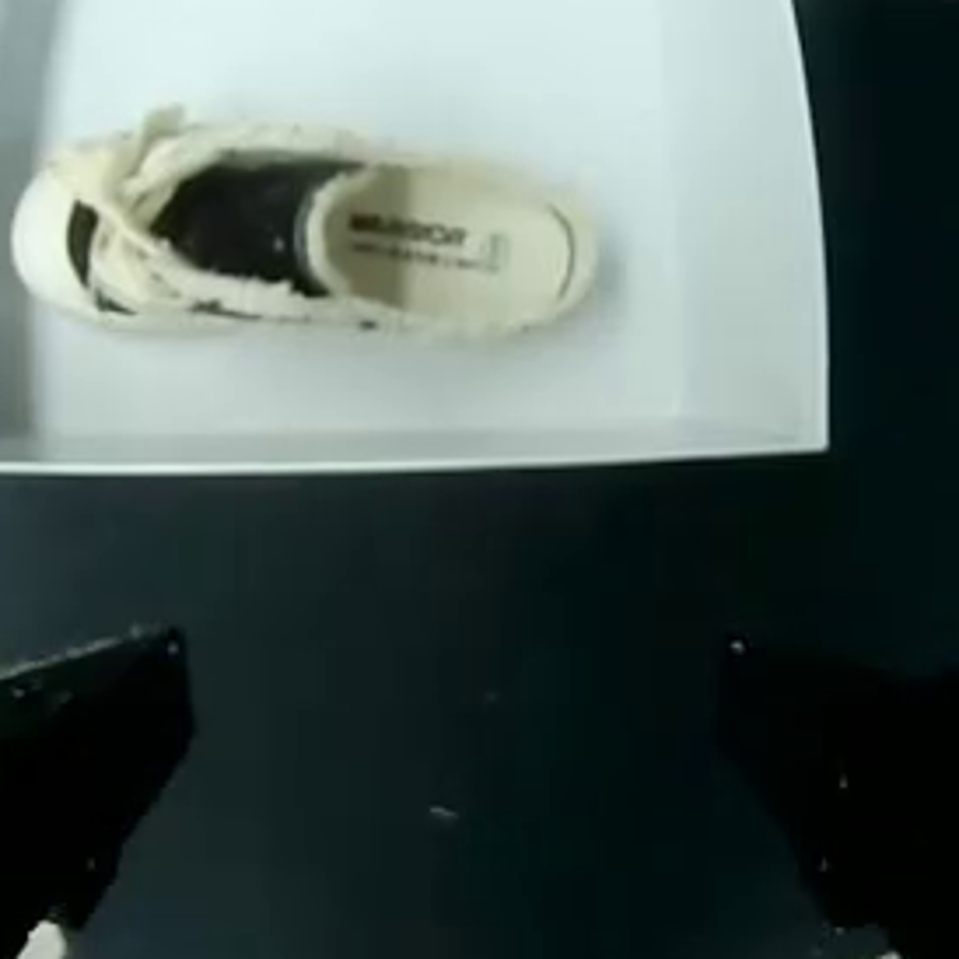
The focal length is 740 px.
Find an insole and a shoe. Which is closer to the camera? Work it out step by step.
Insole: at (449, 246), depth ≈ 31.7 cm
Shoe: at (169, 225), depth ≈ 28.2 cm
Comparison: 28.2 < 31.7
Closer: shoe
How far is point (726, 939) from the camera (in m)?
0.348
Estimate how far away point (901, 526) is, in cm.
34.7
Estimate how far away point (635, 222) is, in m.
0.344
